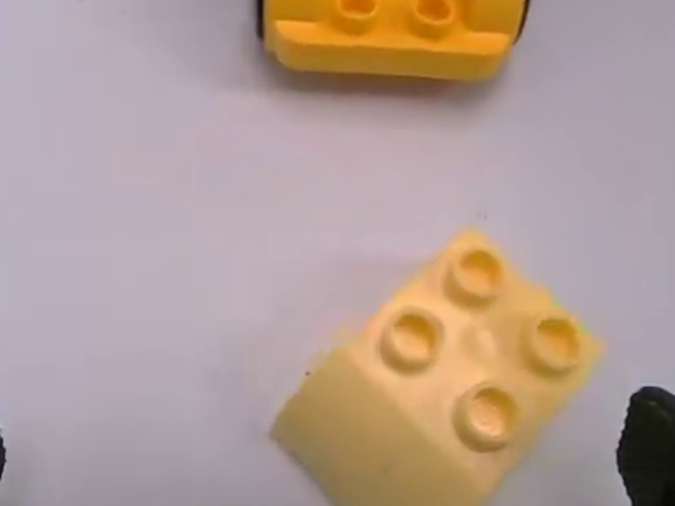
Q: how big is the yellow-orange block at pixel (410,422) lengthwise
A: 5.2cm
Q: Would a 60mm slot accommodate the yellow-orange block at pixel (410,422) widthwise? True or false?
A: true
